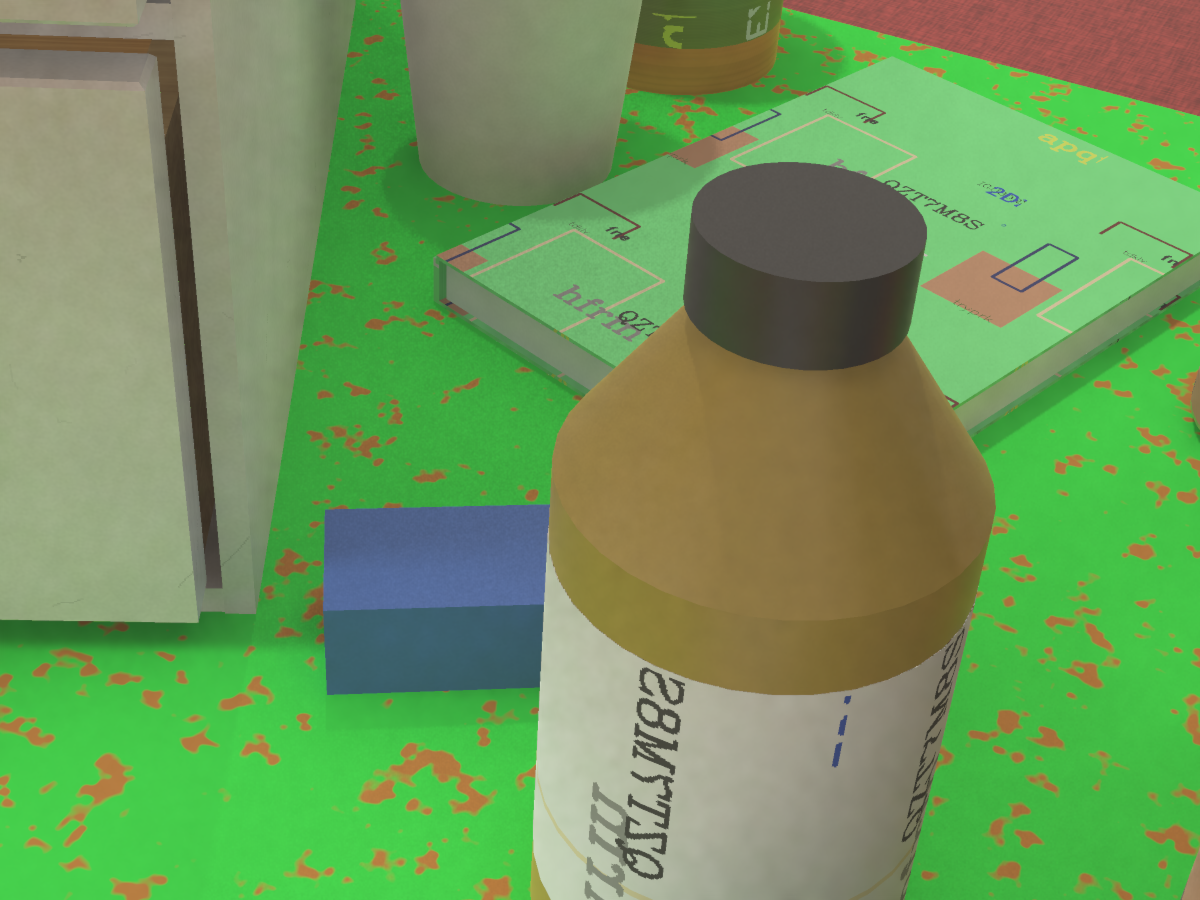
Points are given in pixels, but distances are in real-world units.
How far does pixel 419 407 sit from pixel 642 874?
0.574 ft

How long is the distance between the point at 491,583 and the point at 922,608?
12.0 cm

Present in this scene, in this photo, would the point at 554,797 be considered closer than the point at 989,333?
Yes

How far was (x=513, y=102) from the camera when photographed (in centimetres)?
47.8

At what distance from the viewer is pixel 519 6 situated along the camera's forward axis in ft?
1.505

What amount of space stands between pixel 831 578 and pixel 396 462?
187 mm

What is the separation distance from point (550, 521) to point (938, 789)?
0.115 metres

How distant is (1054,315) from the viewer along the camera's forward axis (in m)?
0.445

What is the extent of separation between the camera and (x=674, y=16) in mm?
542

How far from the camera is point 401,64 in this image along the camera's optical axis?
0.564 meters

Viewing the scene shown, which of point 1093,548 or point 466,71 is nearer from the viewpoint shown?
point 1093,548

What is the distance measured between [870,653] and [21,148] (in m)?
0.153

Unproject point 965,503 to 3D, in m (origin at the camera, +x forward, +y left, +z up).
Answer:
(0.249, -0.049, -0.007)

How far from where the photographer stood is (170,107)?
1.065 feet

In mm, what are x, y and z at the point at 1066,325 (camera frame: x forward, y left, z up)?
(442, -111, 30)

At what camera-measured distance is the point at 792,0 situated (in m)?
2.654

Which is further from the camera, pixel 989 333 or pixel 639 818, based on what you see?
pixel 989 333

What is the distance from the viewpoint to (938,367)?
42.5cm

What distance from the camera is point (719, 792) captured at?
0.257 metres

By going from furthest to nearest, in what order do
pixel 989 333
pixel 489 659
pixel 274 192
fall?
pixel 989 333
pixel 274 192
pixel 489 659

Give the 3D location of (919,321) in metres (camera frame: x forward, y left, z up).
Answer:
(0.440, -0.075, 0.030)

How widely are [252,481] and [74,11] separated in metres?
0.107

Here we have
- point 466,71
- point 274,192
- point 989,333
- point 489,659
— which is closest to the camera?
point 489,659
